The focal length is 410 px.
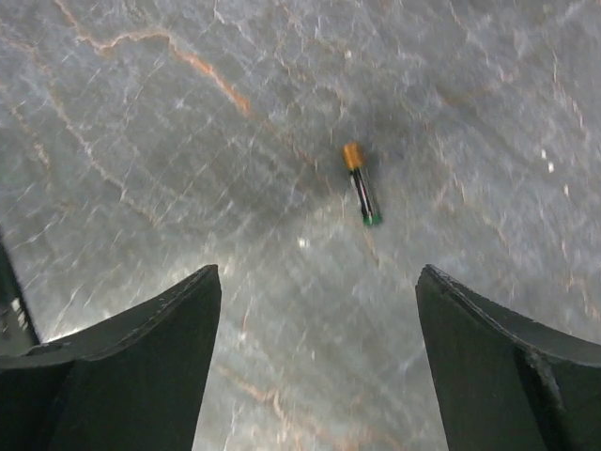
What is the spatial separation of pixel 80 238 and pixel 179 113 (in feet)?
0.30

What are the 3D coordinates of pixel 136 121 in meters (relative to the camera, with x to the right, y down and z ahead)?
(-0.095, -0.061, 0.242)

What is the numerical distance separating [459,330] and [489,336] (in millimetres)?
18

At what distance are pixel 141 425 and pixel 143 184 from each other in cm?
17.4

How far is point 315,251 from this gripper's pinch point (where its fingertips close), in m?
0.07

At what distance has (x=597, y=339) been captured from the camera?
0.18 metres

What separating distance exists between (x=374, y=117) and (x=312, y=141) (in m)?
0.04

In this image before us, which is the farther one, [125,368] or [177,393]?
[177,393]

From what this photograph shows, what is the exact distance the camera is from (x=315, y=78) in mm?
225

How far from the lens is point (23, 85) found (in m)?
0.26

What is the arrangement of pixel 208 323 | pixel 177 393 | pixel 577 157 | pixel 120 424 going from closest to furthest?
pixel 120 424 → pixel 177 393 → pixel 208 323 → pixel 577 157

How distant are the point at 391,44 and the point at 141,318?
0.19 metres

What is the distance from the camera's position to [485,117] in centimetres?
20.5

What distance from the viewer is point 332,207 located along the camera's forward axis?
21.5 cm

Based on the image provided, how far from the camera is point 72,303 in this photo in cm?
23.7

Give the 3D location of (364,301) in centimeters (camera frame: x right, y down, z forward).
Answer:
(3.3, 3.9, 20.7)

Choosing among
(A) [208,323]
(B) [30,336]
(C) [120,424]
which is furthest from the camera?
(B) [30,336]

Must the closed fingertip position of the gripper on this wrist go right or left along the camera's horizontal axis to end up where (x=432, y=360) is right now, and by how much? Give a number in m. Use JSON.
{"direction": "right", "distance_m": 0.036}

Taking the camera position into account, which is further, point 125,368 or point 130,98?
point 130,98

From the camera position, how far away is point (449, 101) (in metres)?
0.21

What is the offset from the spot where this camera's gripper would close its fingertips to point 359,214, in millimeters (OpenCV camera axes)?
(24, -23, 63)

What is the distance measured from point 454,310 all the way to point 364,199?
0.359 feet

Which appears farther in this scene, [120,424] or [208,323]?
[208,323]

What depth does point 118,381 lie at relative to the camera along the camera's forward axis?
76 millimetres

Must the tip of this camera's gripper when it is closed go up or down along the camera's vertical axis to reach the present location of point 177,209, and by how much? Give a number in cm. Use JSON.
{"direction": "up", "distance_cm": 2.6}

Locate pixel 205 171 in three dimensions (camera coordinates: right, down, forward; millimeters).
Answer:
(-53, -30, 231)

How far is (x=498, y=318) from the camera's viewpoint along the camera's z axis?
0.09m
